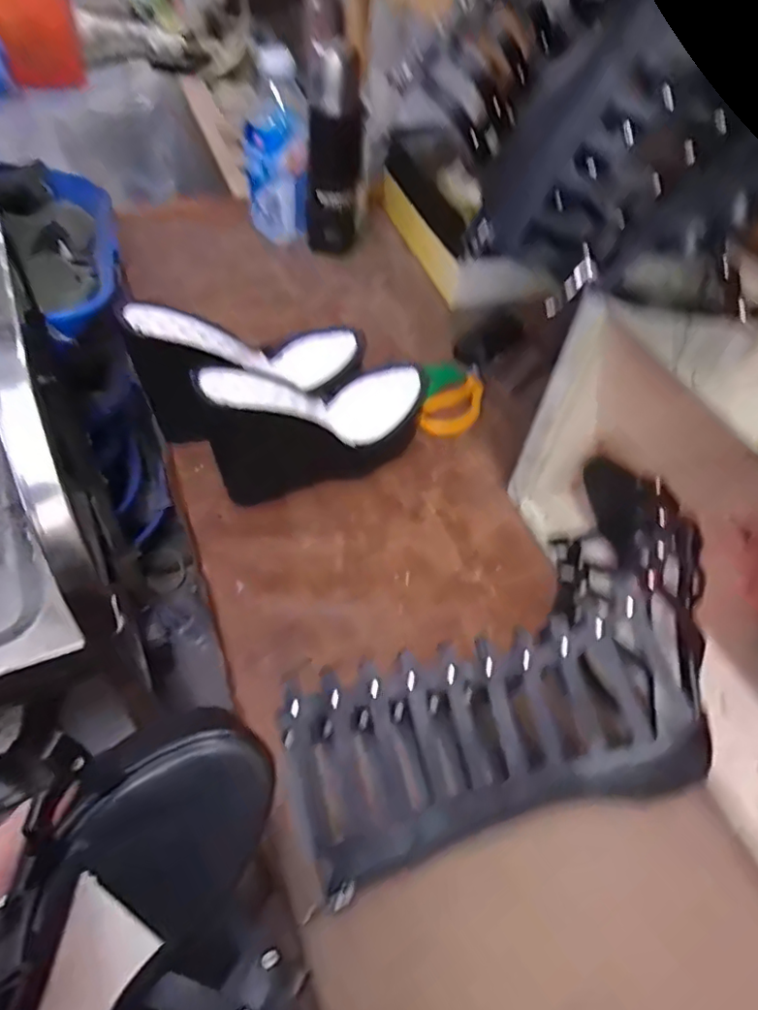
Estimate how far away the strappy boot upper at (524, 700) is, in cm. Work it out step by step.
Edge pixels: (280, 738), (704, 588)
Actual size ≈ 30.1 cm
Size in pixels = sqrt((704 - 280)^2 + (738 - 588)^2) = 450 px
Focal length ≈ 600 px
Distance from the camera = focal length * actual size / size in pixels = 600 * 30.1 / 450 = 40.1 cm
